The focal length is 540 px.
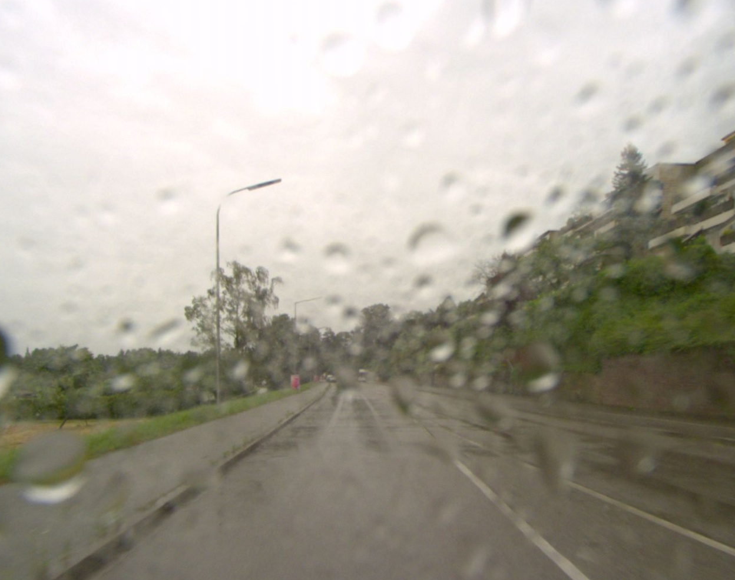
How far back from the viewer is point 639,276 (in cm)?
2208

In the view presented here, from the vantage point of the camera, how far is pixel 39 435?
31.0 metres

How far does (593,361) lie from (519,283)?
65.6ft

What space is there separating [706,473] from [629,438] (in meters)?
4.43

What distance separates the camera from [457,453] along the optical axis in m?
10.6

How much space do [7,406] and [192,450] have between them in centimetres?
4758

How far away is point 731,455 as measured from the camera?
9674mm

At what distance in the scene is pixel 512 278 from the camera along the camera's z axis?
41977 millimetres

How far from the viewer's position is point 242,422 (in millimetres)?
17510

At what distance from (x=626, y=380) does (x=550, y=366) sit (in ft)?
27.1

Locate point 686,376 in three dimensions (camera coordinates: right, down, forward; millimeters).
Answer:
(9472, 2607, 15914)

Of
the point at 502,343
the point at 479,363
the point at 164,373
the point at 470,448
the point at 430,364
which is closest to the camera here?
the point at 470,448

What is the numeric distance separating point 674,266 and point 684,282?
31.4 inches

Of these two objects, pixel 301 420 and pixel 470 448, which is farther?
pixel 301 420

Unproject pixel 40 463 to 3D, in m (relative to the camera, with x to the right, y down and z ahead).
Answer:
(-5.26, 2.77, 8.16)

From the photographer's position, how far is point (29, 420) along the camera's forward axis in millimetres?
44124

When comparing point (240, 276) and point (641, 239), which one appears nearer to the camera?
point (641, 239)

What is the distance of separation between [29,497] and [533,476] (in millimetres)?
7169

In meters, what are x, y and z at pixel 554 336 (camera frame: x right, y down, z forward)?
(9.52, 2.43, 27.47)

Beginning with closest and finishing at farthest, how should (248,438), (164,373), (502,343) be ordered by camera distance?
(248,438) → (502,343) → (164,373)

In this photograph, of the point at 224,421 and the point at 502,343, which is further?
the point at 502,343

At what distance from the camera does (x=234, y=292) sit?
55562 millimetres

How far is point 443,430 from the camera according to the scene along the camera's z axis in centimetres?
1472
